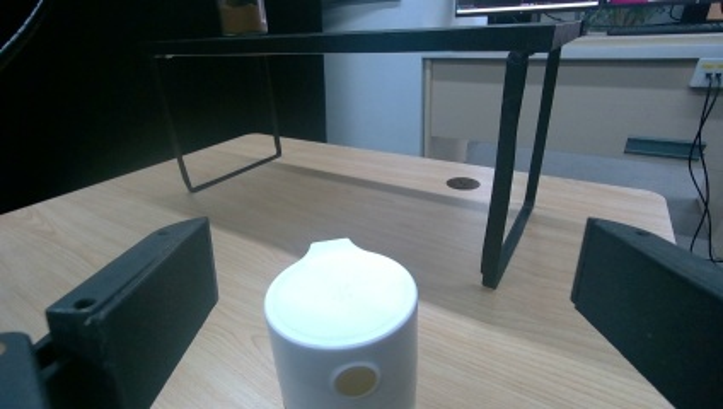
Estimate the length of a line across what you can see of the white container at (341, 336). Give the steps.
Actual size ~ 6.1 cm
Edge pixels: (266, 323), (416, 323)
Size in pixels = 416 - 266 = 150 px
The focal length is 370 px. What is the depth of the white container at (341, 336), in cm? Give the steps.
Depth = focal length * actual size / size in pixels = 370 * 6.1 / 150 = 15.0 cm
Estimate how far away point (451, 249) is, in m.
0.488
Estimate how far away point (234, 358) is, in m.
0.333
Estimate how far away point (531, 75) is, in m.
1.541
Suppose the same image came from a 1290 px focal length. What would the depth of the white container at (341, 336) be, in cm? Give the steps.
Depth = focal length * actual size / size in pixels = 1290 * 6.1 / 150 = 52.5 cm
